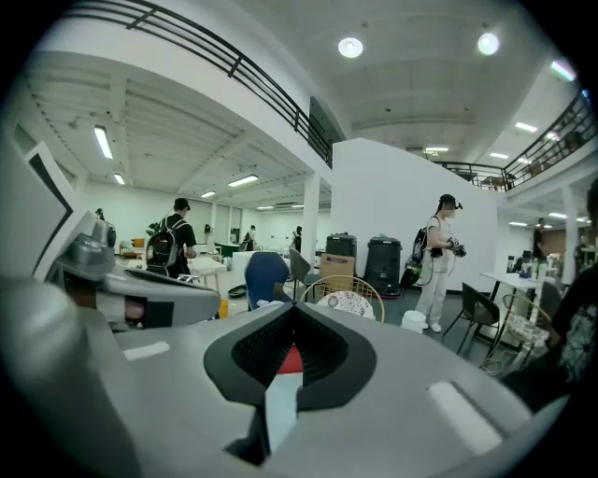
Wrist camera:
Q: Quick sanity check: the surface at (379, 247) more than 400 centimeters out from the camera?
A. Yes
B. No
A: B
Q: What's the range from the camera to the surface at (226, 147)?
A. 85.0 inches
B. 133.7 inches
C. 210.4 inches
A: A
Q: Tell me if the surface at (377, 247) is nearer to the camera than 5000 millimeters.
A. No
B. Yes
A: B
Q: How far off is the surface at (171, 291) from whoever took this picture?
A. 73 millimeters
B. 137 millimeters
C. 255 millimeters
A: A
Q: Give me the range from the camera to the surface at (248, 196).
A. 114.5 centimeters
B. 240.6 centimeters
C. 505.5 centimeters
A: C
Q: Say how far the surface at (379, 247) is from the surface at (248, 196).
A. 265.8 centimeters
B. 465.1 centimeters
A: B
